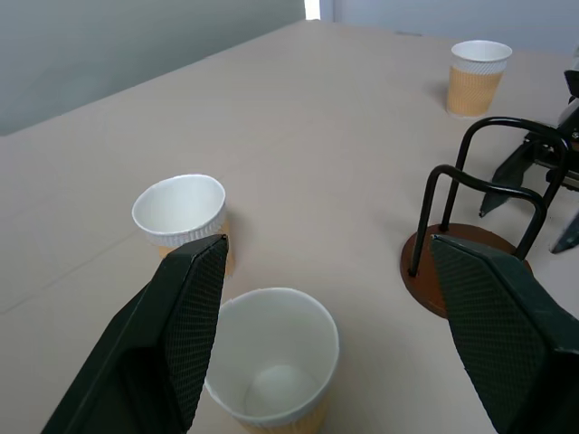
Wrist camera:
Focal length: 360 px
What's the camera's distance to point column 449, row 266 (inches)?
=> about 3.7 in
what depth is point column 336, row 288 at
(Unit: inches)
=> about 11.9 in
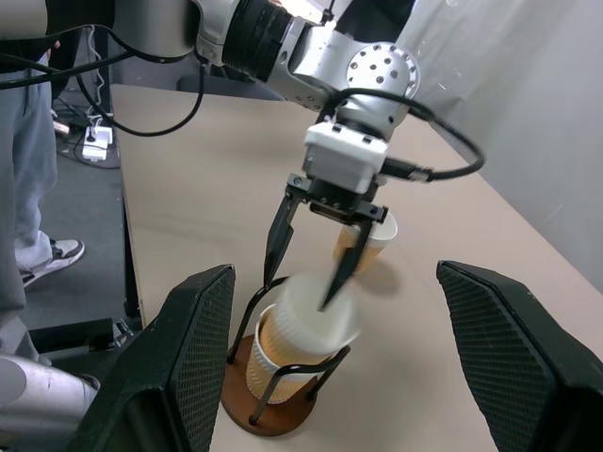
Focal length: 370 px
What's the camera's distance to point column 44, row 159 (inches)?
=> about 31.3 in
what depth is point column 453, row 263 at
(Unit: inches)
=> about 3.9 in
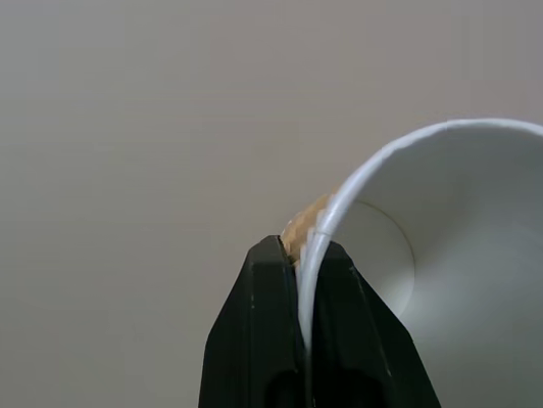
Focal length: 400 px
What's the camera's distance to point column 392, row 353 (inches)?
=> about 2.5 in
what depth is point column 204, row 372 at
(Unit: inches)
=> about 2.4 in
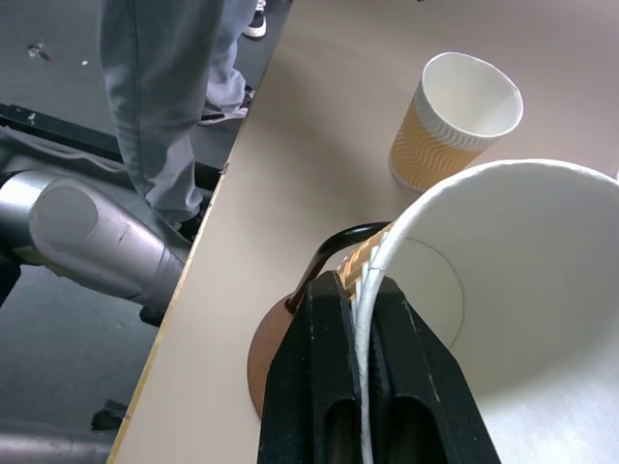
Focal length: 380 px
What's the camera's distance to point column 280, row 268 (inches)?
=> about 10.4 in
what depth is point column 124, row 115 at
(Unit: inches)
=> about 27.1 in
